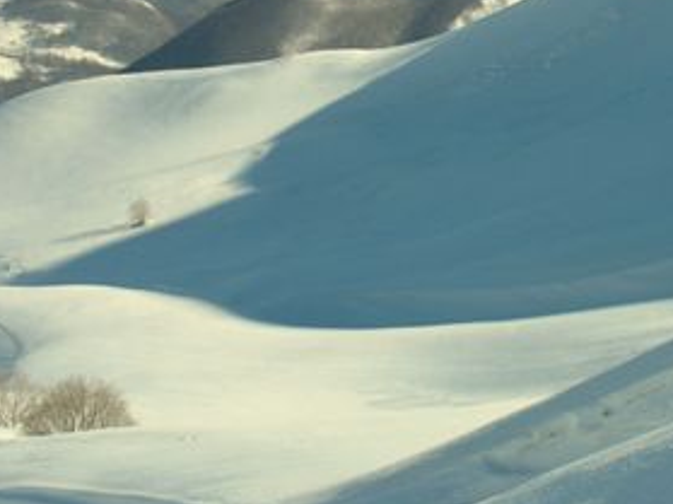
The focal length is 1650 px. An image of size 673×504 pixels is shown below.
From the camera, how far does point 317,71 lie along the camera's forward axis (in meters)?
58.6

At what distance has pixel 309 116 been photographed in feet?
172

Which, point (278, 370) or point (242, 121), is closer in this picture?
point (278, 370)

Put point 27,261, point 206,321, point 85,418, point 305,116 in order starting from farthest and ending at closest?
point 305,116
point 27,261
point 206,321
point 85,418

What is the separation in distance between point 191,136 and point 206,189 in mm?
7969

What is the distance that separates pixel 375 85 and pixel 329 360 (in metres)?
25.2

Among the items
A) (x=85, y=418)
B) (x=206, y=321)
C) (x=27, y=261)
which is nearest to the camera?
(x=85, y=418)

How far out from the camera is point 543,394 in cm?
2343

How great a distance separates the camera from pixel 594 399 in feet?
49.8

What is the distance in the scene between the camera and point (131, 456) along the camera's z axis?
18.5 m

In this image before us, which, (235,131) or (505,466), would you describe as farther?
(235,131)

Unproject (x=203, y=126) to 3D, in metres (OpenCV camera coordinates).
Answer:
(-4.46, -4.22, 55.33)

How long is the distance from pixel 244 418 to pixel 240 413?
2.30 ft

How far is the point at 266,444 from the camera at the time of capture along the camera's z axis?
61.7ft

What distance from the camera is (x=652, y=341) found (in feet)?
84.2

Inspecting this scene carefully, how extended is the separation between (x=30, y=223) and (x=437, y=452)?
1326 inches

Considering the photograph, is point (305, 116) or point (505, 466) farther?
point (305, 116)

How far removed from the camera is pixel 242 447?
61.3 ft

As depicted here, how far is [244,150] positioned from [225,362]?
69.7ft

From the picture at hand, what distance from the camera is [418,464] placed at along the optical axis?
1542 centimetres

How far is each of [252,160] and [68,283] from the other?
383 inches

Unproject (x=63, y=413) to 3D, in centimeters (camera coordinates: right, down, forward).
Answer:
(-391, 231, 2380)

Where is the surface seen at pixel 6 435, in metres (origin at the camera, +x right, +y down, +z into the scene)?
(-4.63, 2.57, 23.29)
